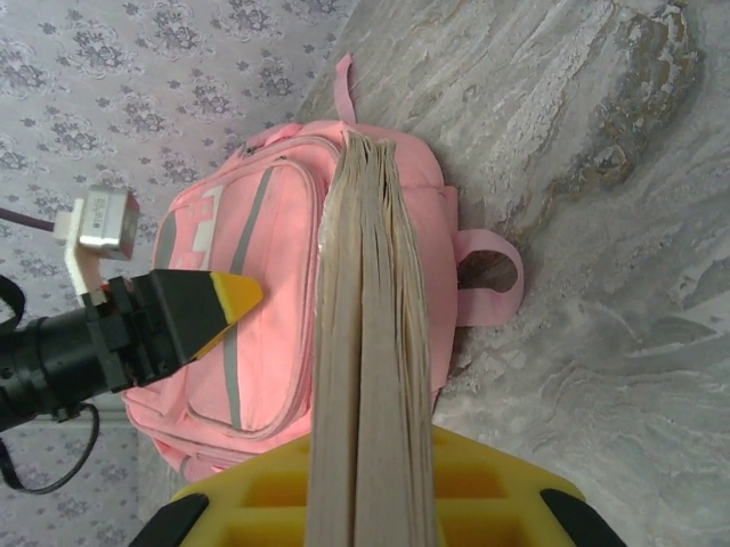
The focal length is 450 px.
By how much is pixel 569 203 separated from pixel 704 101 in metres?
0.08

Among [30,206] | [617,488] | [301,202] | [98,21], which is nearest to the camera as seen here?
[617,488]

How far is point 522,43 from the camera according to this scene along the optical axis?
1.032 ft

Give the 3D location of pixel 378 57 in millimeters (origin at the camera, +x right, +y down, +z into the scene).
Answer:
(12, -226, 463)

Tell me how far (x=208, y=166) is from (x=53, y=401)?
44.5 centimetres

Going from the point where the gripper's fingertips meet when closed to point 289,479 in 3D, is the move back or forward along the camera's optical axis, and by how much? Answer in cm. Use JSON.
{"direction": "back", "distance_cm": 2.2}

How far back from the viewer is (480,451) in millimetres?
75

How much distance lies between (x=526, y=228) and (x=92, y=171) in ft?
1.87

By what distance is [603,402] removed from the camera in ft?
0.74

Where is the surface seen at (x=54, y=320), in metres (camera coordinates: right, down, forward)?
(-0.191, 0.029, 0.269)

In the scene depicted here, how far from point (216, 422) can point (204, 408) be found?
0.066 feet

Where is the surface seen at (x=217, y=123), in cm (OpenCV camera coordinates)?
(-20.2, -20.3, 59.9)

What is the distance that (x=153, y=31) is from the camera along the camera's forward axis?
50.3cm

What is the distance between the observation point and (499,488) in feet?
0.21

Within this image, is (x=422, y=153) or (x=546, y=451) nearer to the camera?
(x=546, y=451)

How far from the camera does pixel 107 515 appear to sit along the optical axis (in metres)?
0.82

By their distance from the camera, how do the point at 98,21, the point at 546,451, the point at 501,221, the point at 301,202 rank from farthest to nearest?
the point at 98,21 > the point at 301,202 > the point at 501,221 > the point at 546,451

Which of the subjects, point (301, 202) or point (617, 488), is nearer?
point (617, 488)

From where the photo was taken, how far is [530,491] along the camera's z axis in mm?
62

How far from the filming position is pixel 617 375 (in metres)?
0.23

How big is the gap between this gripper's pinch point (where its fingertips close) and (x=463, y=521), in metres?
0.04

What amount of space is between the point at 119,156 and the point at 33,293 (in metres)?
0.29

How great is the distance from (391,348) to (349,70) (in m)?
0.50

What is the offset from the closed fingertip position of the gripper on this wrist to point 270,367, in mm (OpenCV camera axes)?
(-68, 30, 219)

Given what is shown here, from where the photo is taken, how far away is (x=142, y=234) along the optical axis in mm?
679

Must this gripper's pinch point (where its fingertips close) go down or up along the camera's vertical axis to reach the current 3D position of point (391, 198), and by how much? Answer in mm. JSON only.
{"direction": "up", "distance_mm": 48}
